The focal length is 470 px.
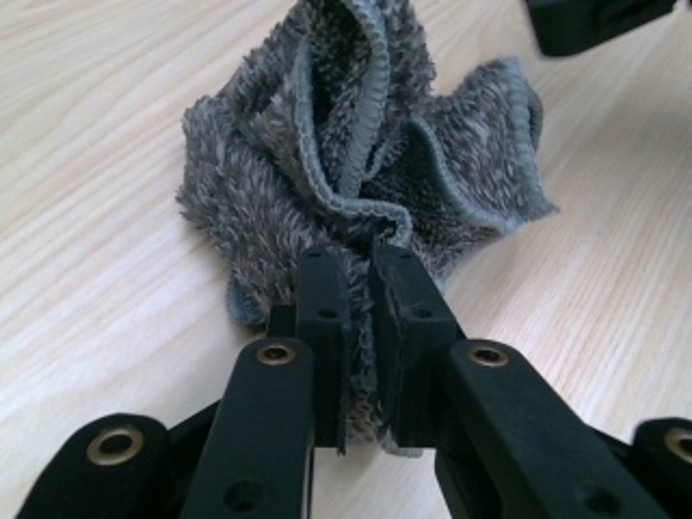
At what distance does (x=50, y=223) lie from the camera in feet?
0.514

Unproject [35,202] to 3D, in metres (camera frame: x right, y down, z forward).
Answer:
(-0.111, -0.021, 0.160)

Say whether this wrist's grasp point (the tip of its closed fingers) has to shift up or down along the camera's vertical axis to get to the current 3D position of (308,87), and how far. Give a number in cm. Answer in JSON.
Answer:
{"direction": "up", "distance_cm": 4.7}

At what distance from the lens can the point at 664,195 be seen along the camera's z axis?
216mm

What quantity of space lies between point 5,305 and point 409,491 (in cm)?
13.4

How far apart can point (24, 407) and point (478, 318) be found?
0.470 feet

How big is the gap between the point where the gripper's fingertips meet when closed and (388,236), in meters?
0.016

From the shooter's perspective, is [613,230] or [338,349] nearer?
[338,349]

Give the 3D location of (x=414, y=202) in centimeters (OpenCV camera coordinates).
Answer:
(1.9, -1.6, 13.2)

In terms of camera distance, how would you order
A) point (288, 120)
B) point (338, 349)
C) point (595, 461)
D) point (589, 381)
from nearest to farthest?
point (595, 461)
point (338, 349)
point (288, 120)
point (589, 381)

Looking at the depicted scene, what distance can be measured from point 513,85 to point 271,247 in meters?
0.078

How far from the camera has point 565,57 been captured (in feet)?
0.560

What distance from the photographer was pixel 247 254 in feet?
0.450

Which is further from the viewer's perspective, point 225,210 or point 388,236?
point 225,210

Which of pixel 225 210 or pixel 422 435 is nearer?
pixel 422 435

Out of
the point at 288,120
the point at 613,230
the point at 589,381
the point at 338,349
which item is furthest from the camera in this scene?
the point at 613,230

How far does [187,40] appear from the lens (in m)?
0.221

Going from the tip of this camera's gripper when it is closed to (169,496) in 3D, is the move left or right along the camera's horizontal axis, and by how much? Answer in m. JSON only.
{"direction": "left", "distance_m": 0.025}

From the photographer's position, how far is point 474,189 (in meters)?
0.128

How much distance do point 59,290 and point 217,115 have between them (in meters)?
0.077

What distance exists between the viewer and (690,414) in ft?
0.524

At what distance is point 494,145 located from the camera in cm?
12.9

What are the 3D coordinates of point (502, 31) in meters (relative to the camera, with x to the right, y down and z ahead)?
(0.088, -0.129, 0.269)

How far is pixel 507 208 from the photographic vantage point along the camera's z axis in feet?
0.449

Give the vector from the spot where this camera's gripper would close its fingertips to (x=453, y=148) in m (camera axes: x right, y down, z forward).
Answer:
(0.026, -0.037, 0.014)

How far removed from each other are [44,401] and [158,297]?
4.3 cm

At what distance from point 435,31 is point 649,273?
163 millimetres
